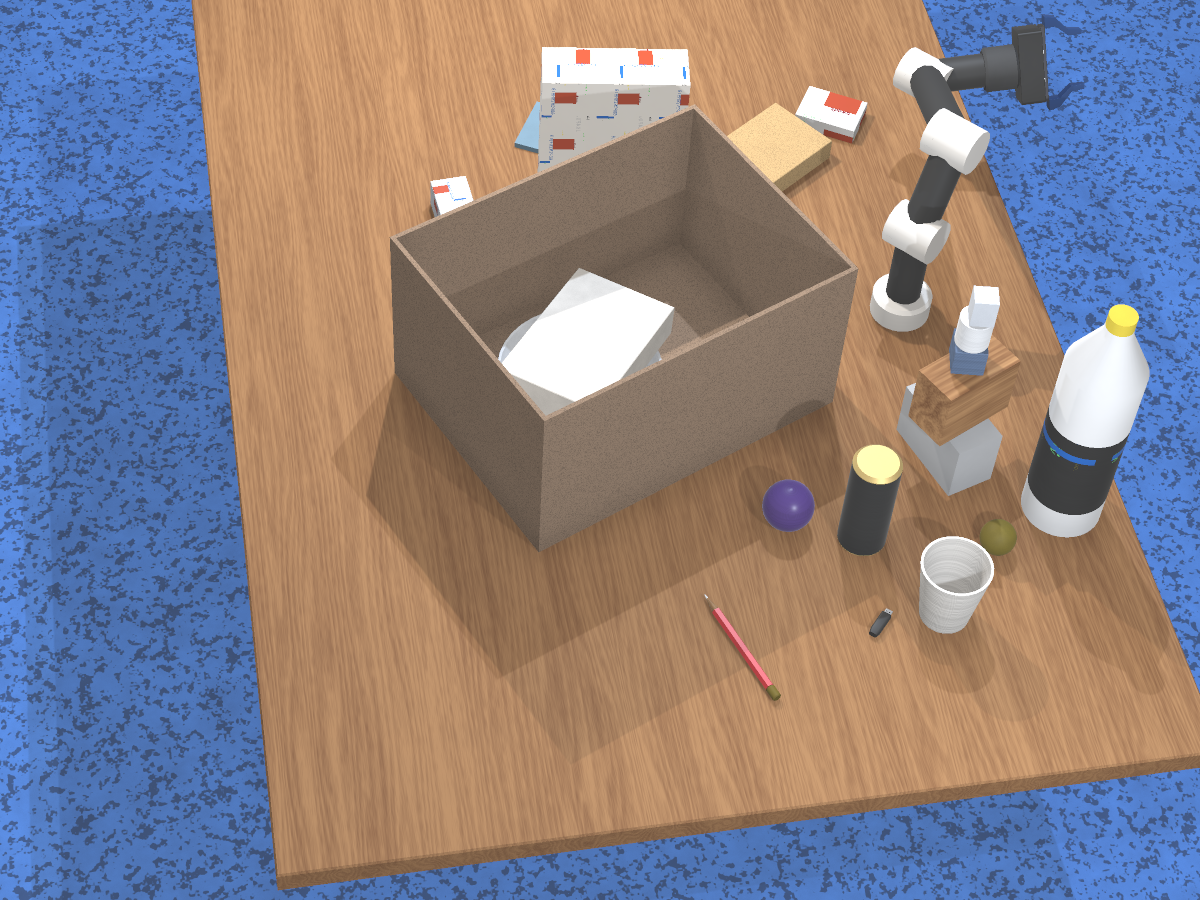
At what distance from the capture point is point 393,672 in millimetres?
2339

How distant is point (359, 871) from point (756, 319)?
0.694 metres

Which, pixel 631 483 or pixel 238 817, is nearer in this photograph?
pixel 631 483

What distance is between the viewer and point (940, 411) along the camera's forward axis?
2433mm

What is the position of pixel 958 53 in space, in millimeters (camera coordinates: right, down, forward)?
(648, -717, 4121)

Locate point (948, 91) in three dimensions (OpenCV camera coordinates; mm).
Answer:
(405, -417, 2649)

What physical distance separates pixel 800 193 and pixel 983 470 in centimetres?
48.1

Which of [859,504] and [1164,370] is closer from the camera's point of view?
[859,504]

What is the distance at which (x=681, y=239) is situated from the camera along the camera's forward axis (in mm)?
2733

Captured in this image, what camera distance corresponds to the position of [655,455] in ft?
8.030

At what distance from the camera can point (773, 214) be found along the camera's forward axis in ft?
8.271

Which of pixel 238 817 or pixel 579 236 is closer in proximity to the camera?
pixel 579 236

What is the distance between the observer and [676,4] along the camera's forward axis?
3022 millimetres

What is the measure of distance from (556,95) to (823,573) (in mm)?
641

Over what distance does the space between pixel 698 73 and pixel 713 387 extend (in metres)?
0.666

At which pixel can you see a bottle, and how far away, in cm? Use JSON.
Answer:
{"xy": [1086, 427], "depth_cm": 234.9}

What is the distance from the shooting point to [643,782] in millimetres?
2271

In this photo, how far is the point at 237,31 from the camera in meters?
2.948
